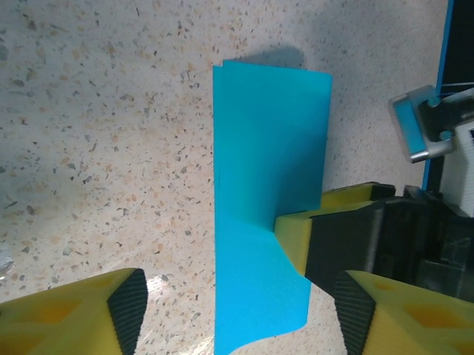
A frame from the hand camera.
### How far should the fingers shift up or down, in the wrist frame, to be in line with the cyan-blue paper sheet @ (272, 110)?
0.029 metres up

### How far forward, along the gripper's axis, is the cyan-blue paper sheet @ (272, 110) from the tips of the jaws?
About 0.110 metres

### Estimate the left/right move needed to align the gripper with the cyan-blue paper sheet @ (272, 110).
0.018 metres to the right

